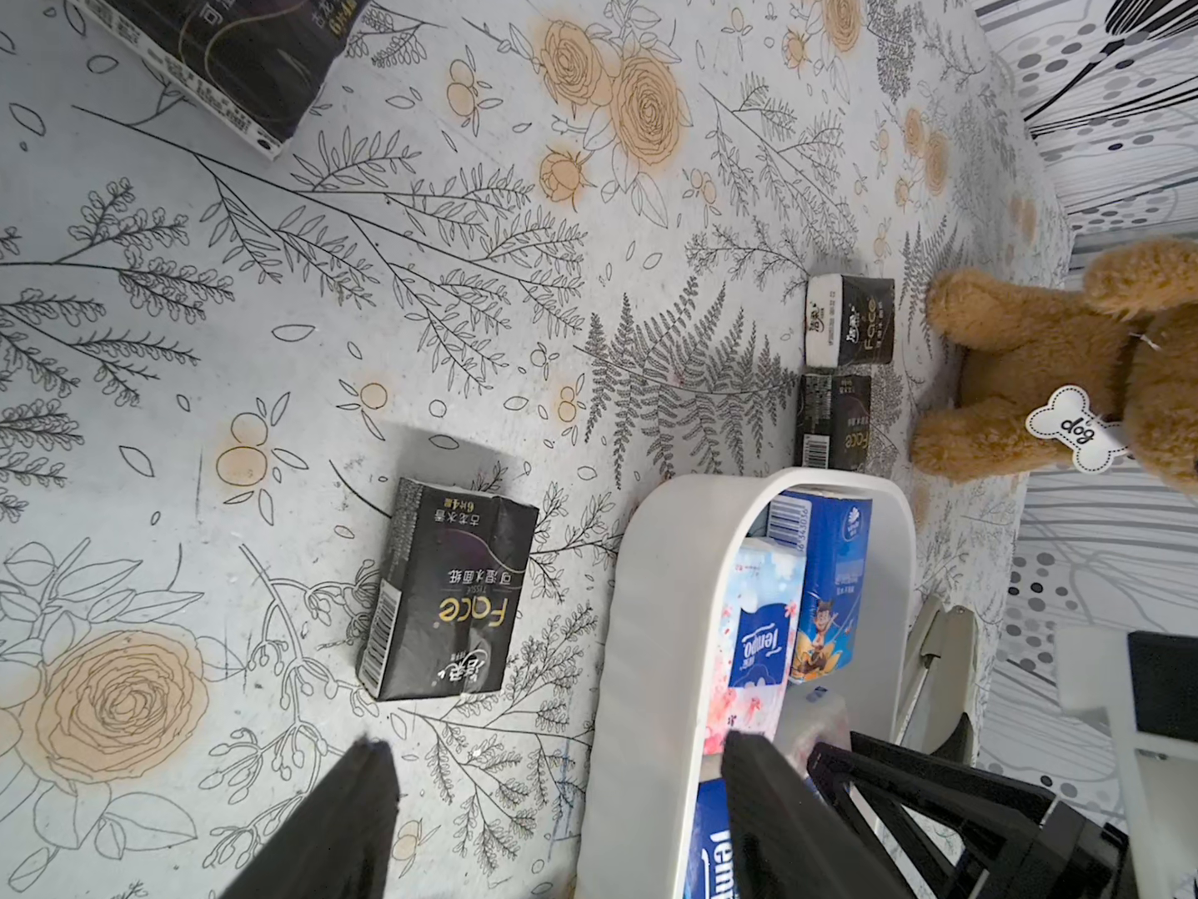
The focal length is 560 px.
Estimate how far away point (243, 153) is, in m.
0.154
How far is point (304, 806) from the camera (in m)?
0.076
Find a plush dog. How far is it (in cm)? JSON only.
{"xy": [1169, 346], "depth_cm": 32.4}
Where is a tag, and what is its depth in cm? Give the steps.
Pixel: (1073, 424)
Edges: (1048, 399), (1100, 472)
Span in the image = sqrt((1100 - 1048)^2 + (472 - 399)^2) = 90 px
True span ≈ 5.5 cm
Depth = focal length * true span / span in the image = 560 * 5.5 / 90 = 34.2 cm
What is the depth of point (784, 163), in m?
0.300
